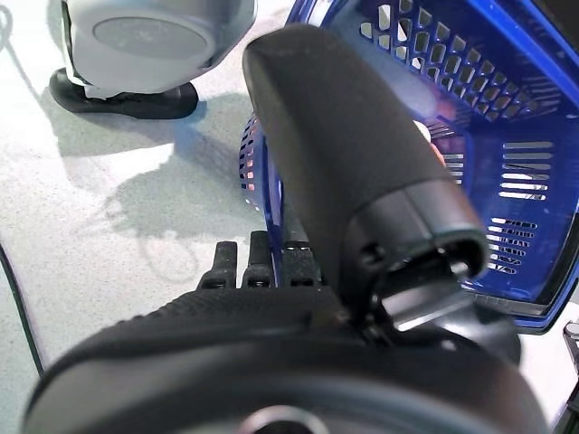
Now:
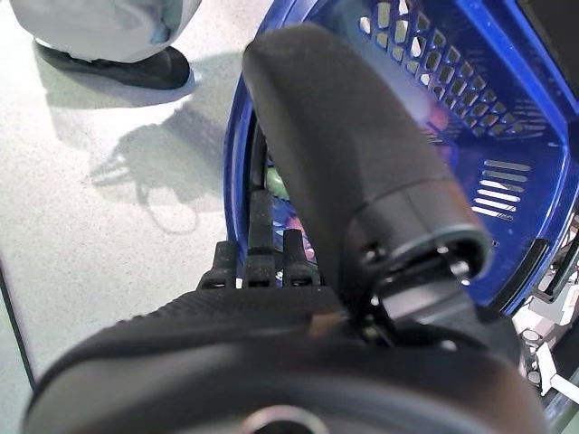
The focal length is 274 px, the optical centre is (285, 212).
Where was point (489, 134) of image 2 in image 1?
[503, 117]
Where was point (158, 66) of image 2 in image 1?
[168, 95]
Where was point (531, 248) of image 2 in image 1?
[572, 224]
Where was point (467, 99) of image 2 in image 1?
[476, 85]
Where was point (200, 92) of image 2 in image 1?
[210, 118]
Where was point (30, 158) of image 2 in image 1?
[50, 200]
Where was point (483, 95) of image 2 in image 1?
[493, 78]
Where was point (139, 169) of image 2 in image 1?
[158, 200]
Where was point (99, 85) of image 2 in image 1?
[114, 122]
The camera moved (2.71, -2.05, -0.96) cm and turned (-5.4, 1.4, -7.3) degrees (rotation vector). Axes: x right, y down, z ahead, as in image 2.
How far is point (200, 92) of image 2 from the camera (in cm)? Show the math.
In image 1: (210, 118)
Lens distortion: small
Without the rotation = (210, 118) rotated by (5.4, -1.4, 7.3) degrees = (214, 78)
Parallax in x = 214 − 200 = 14 px
Pixels from centre = 214 − 285 = -71 px
Depth = (focal length × move right − pixels from centre × move ahead) ÷ parallax = (274 × 2.71 − (-71) × (-0.96)) ÷ 14 = (742.54 − 68.16) ÷ 14 = 674.38 ÷ 14 = 48.2 cm
